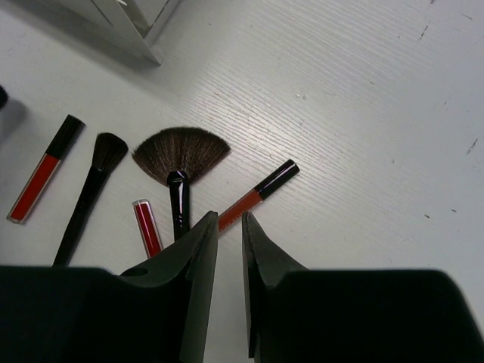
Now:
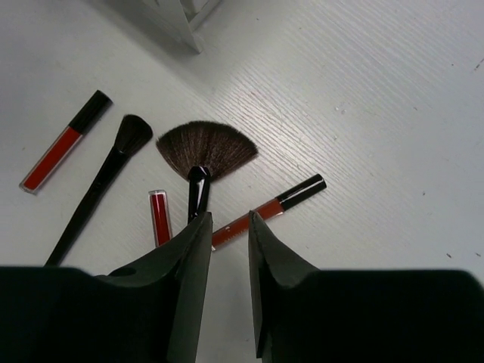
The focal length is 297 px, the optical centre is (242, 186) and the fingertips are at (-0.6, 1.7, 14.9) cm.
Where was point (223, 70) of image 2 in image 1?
[185, 77]
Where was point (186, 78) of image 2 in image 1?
[151, 90]
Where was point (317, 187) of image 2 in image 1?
[291, 172]
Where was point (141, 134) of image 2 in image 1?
[117, 150]
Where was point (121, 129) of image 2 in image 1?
[96, 148]
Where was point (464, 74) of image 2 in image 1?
[412, 44]
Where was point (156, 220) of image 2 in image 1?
[143, 229]
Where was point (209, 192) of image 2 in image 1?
[189, 194]
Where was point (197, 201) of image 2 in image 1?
[179, 205]
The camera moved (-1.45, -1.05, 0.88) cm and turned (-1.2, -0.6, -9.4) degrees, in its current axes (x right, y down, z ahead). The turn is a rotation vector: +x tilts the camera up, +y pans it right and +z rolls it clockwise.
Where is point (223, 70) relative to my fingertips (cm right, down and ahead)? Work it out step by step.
In image 1: (185, 77)
Lens distortion: small
Corrected for the turn = (185, 77) rotated by (1.2, 0.6, 9.4) degrees = (207, 62)
Parallax in x = 207 - 223 = -16 px
Pixels from centre = 207 - 242 = -35 px
Depth = (focal length × move right - pixels from centre × move ahead) / parallax = (297 × (-1.45) - (-35) × 0.88) / (-16) = (-430.65 - (-30.8)) / (-16) = -399.85 / (-16) = 25.0 cm
Right of the camera = (x - centre x) × depth / focal length = (223 - 242) × 25.0 / 297 = -1.6 cm
Down from the camera = (y - centre y) × depth / focal length = (70 - 186) × 25.0 / 297 = -9.8 cm
From the fingertips = (right, down, depth) - fingertips = (-1.6, -9.8, 25.0) - (-0.6, 1.7, 14.9) = (-1.0, -11.5, 10.1) cm
Between the fingers? no
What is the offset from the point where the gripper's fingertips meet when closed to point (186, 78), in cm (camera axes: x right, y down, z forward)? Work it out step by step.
In image 1: (151, 90)
Lens distortion: small
Corrected for the turn = (151, 90) rotated by (1.2, 0.6, 9.4) degrees = (171, 70)
Parallax in x = 171 - 186 = -15 px
Pixels from centre = 171 - 242 = -71 px
Depth = (focal length × move right - pixels from centre × move ahead) / parallax = (297 × (-1.45) - (-71) × 0.88) / (-15) = (-430.65 - (-62.48)) / (-15) = -368.17 / (-15) = 24.5 cm
Right of the camera = (x - centre x) × depth / focal length = (186 - 242) × 24.5 / 297 = -4.6 cm
Down from the camera = (y - centre y) × depth / focal length = (78 - 186) × 24.5 / 297 = -8.9 cm
From the fingertips = (right, down, depth) - fingertips = (-4.6, -8.9, 24.5) - (-0.6, 1.7, 14.9) = (-4.0, -10.6, 9.6) cm
Between the fingers? no
